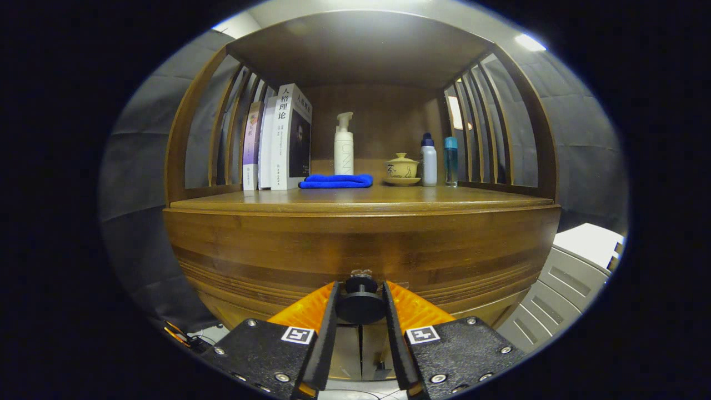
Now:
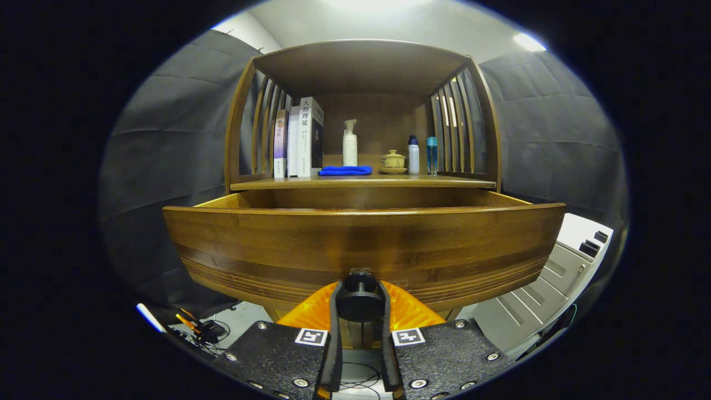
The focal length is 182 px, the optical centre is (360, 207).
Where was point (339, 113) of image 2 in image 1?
[332, 108]
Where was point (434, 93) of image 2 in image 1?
[449, 85]
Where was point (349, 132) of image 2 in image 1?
[342, 129]
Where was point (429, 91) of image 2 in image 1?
[443, 83]
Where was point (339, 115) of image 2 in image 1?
[332, 111]
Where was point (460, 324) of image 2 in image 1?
on the gripper
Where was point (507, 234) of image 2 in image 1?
moved
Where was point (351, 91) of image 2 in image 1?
[347, 82]
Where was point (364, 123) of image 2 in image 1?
[364, 120]
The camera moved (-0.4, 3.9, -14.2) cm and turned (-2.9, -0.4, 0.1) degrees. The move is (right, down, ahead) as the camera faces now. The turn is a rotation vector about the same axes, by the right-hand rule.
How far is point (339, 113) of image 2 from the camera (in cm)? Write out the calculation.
Same point in image 1: (332, 108)
Lens distortion: too large to triangulate
Depth by eye: about 57.2 cm
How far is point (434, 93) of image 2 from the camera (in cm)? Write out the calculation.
Same point in image 1: (449, 85)
Lens distortion: too large to triangulate
Depth by eye: about 48.9 cm
